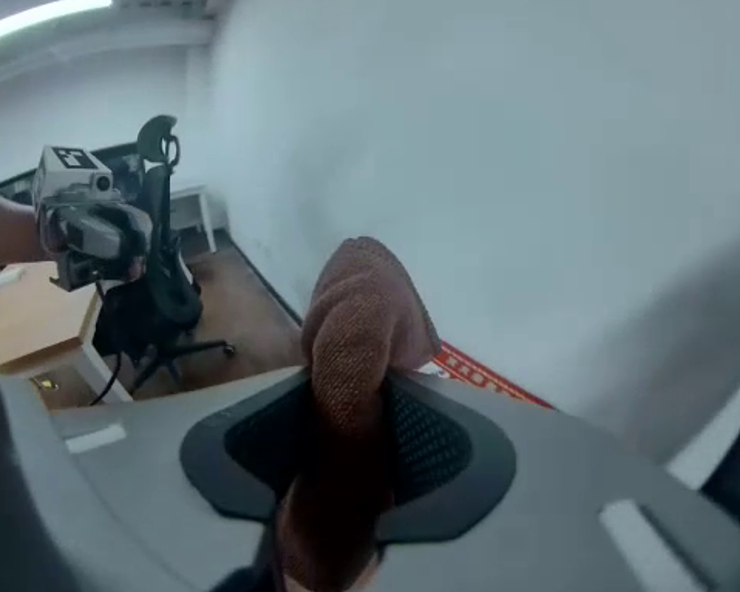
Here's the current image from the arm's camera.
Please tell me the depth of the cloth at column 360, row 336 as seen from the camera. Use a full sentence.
The distance from the camera to the cloth at column 360, row 336 is 9.9 centimetres.
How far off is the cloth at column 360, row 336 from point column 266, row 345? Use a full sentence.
The straight-line distance between point column 266, row 345 and the cloth at column 360, row 336 is 131.1 centimetres.
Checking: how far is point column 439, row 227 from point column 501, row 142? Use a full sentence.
The distance separating point column 439, row 227 and point column 501, row 142 is roughly 20.8 centimetres.
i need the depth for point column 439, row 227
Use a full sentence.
As far as I can tell, point column 439, row 227 is 47.8 centimetres from the camera.
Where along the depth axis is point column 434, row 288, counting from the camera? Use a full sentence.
Point column 434, row 288 appears at a camera distance of 54.4 centimetres.
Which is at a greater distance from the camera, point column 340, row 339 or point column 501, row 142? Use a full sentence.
Comparing point column 501, row 142 and point column 340, row 339, the more distant object is point column 501, row 142.
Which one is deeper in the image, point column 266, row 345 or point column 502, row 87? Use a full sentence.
Ranking point column 502, row 87 and point column 266, row 345 by depth, the farther comes out as point column 266, row 345.
